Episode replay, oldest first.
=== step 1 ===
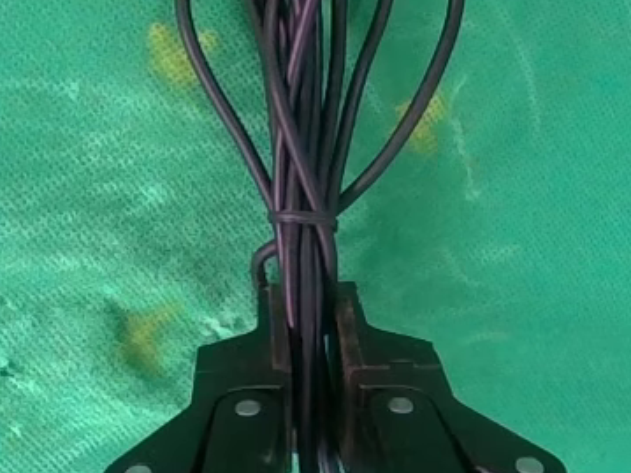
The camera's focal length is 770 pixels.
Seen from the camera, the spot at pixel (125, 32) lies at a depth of 15.0 centimeters.
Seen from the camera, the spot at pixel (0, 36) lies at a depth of 14.3 centimeters.
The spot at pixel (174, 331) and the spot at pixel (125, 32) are 6.1 centimeters apart.
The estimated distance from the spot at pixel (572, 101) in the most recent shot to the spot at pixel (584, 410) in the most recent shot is 7.6 centimeters.
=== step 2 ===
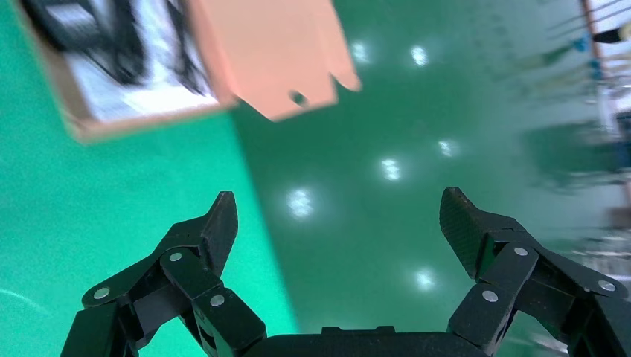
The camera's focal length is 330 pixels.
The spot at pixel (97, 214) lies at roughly 34.5 centimeters from the camera.
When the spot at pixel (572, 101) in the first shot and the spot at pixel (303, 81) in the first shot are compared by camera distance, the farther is the spot at pixel (572, 101) in the first shot.
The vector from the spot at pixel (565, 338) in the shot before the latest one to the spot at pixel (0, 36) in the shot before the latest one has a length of 14.2 centimeters.
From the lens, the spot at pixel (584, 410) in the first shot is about 19.4 centimeters away.
